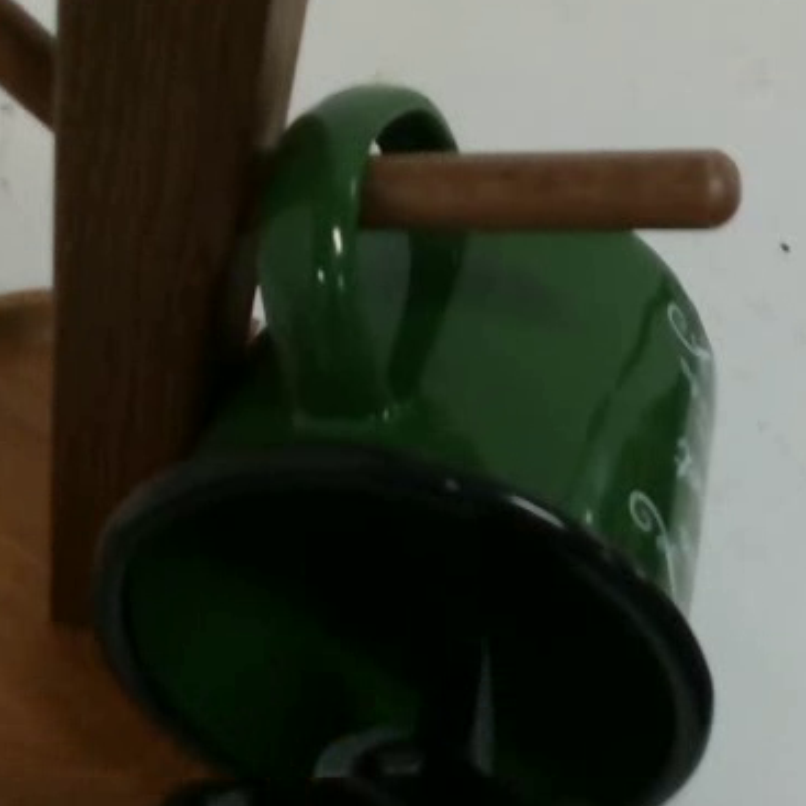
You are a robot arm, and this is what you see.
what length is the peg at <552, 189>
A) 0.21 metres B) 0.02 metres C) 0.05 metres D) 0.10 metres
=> C)
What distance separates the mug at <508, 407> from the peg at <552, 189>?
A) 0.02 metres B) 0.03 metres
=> B)
